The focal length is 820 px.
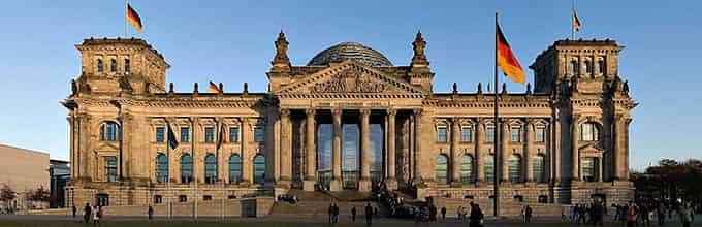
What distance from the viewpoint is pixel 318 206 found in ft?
246

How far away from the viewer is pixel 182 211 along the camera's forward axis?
76875 mm

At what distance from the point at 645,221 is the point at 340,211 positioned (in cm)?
2712

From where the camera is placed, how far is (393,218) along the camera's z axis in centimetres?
6906

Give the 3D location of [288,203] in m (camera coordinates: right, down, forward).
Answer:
(-5.79, 8.38, 76.31)

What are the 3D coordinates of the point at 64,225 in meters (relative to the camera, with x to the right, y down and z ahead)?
(-16.78, 6.56, 48.19)

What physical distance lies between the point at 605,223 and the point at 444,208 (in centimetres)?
1596

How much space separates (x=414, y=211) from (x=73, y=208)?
101 ft

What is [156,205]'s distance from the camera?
7788cm

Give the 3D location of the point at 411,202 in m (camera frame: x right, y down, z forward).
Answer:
(5.69, 8.42, 77.56)

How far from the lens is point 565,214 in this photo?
75.4 metres

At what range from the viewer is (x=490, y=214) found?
245 feet

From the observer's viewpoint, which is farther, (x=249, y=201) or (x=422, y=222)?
(x=249, y=201)

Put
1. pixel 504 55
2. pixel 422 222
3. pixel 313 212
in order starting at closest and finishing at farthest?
pixel 504 55 < pixel 422 222 < pixel 313 212

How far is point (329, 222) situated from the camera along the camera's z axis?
56125 millimetres

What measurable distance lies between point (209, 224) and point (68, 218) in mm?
23505

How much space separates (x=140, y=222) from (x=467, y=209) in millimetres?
33008

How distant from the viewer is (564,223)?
56.9 meters

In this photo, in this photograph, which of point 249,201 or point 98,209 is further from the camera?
point 249,201

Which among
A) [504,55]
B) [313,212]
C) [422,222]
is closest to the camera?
[504,55]

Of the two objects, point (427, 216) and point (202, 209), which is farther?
point (202, 209)

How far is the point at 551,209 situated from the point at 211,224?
3757 cm

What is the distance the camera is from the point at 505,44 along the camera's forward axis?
4934 cm
